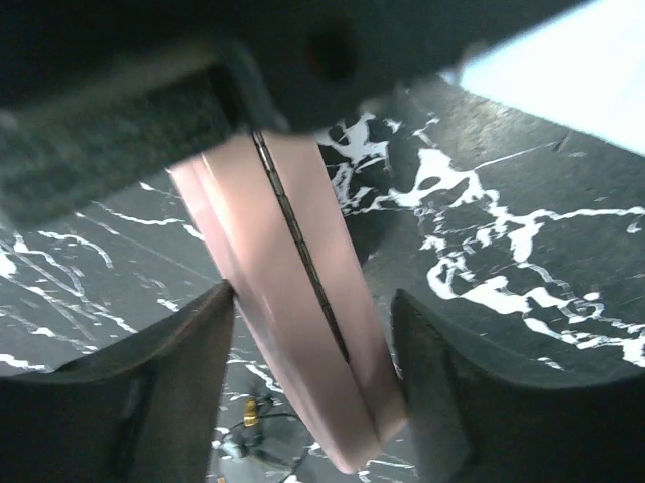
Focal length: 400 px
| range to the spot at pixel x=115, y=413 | 6.3cm |
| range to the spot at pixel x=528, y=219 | 16.8cm |
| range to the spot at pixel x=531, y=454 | 5.7cm |
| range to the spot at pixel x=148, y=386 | 7.5cm |
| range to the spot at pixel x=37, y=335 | 23.9cm |
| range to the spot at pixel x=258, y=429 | 25.1cm |
